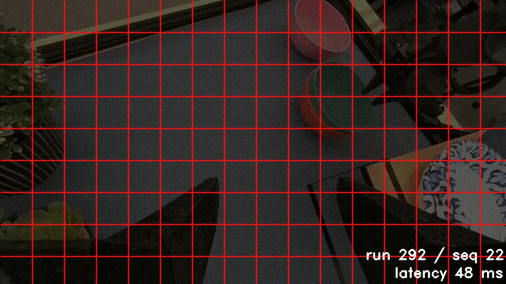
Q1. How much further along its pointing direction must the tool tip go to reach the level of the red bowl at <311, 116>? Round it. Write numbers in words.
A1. thirty-nine centimetres

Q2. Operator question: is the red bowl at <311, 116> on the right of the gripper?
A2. yep

